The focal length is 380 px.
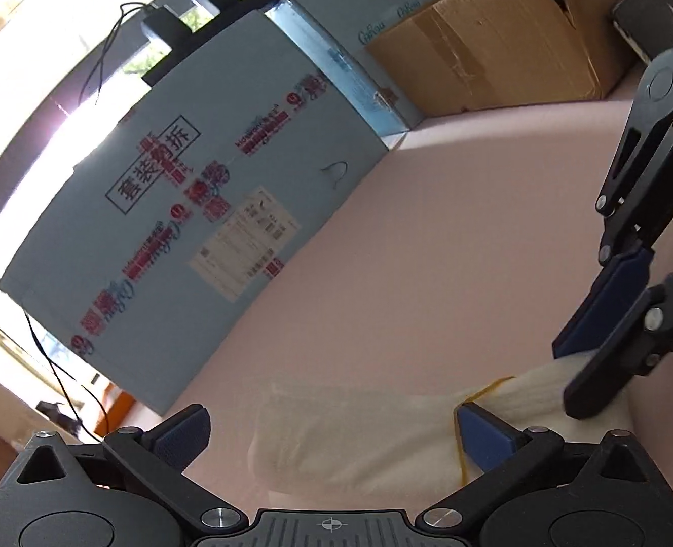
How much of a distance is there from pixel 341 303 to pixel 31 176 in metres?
3.566

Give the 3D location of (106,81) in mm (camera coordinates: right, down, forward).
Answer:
(-2056, -1819, 2664)

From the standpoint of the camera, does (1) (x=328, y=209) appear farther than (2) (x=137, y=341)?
Yes

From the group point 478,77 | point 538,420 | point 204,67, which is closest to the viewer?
point 538,420

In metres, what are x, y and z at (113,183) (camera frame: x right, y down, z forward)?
(-0.252, -0.110, 0.372)

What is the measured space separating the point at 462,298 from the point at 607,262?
109 mm

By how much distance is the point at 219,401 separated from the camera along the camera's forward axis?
0.343m

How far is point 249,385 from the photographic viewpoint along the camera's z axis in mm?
322

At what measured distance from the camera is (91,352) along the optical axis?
377mm

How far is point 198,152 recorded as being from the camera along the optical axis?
408 millimetres

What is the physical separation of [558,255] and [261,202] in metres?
0.346

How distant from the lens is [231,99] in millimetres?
413

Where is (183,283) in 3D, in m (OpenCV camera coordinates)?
(-0.180, 0.009, 0.420)

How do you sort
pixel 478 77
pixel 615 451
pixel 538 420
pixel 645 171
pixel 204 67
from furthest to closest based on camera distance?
pixel 204 67 → pixel 478 77 → pixel 538 420 → pixel 645 171 → pixel 615 451

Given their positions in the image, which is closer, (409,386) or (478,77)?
(409,386)

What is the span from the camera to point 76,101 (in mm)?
2563

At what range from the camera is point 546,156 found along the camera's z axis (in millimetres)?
254

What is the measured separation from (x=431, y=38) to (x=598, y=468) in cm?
42.2

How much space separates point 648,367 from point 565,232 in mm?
127

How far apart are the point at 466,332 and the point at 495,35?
0.927 feet

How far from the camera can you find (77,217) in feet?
1.173

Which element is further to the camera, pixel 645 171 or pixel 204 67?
pixel 204 67

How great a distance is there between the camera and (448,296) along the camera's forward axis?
228mm
